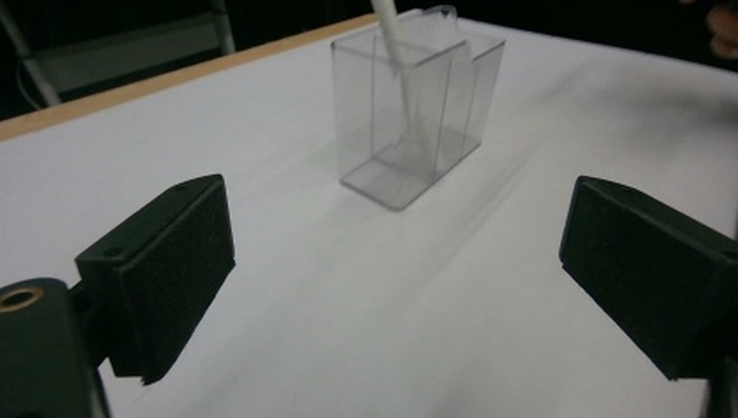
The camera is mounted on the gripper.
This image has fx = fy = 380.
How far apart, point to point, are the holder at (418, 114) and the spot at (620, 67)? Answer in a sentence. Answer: The estimated distance from the spot at (620, 67) to the holder at (418, 114) is 40.1 cm.
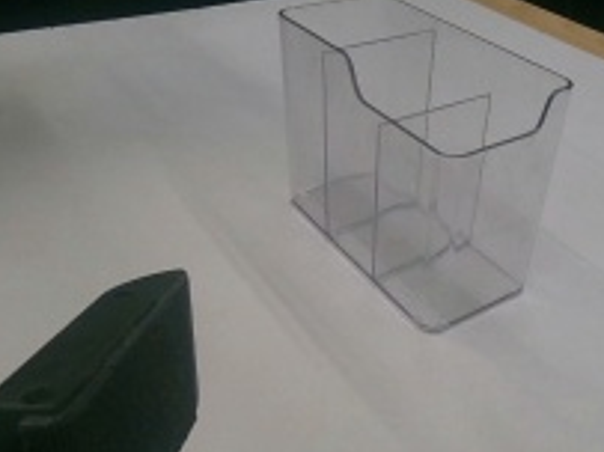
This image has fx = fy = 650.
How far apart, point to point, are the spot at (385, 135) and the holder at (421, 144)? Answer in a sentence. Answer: The estimated distance from the holder at (421, 144) to the spot at (385, 135) is 2.3 cm.
